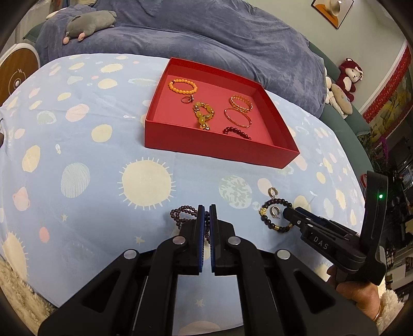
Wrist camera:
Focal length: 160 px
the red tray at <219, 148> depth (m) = 0.216
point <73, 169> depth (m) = 0.148
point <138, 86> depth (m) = 0.275
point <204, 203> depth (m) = 0.190
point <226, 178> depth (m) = 0.222
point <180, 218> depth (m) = 0.166
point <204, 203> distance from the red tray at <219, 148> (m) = 0.077
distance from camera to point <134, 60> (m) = 0.344
